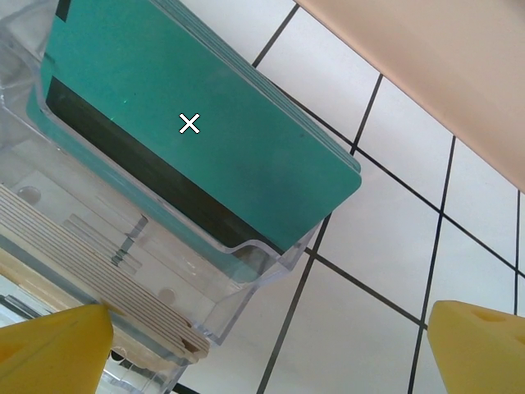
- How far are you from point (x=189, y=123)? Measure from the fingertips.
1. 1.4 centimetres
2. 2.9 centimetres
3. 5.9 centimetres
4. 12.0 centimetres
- 3
